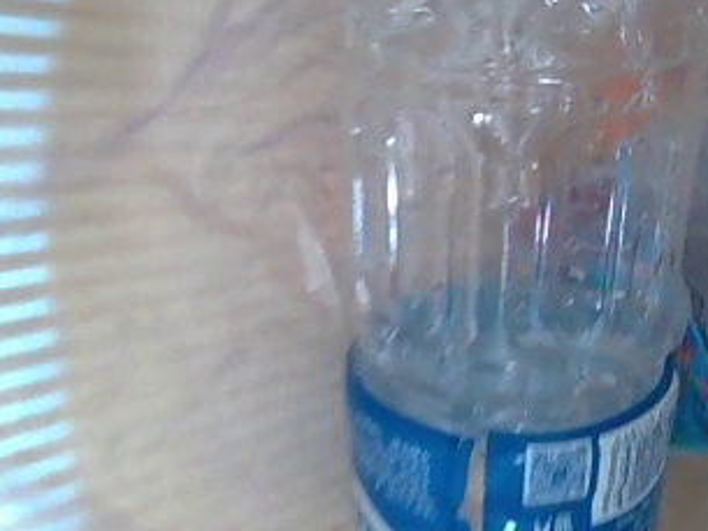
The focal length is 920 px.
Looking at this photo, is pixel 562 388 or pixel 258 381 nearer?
pixel 562 388

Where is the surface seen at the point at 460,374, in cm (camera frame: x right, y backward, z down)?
(1.8, -15.3, 1.8)

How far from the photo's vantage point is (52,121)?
0.437ft

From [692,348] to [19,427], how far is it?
12.7 cm

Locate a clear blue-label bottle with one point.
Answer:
(528, 353)

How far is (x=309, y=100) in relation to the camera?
17.5 centimetres

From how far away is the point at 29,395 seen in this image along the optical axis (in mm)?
142

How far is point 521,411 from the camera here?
0.489 feet

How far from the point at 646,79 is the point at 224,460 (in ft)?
0.34

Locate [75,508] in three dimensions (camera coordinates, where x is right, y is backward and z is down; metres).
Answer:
(-0.046, -0.150, 0.040)

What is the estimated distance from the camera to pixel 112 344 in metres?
0.15

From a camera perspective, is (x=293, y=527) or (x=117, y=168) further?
(x=293, y=527)

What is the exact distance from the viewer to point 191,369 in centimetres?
16.9

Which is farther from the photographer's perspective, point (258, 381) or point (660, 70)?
point (258, 381)

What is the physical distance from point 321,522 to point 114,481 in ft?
0.18

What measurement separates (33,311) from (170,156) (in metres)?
0.03

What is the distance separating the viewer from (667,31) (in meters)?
0.14

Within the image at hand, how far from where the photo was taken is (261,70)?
0.524 ft
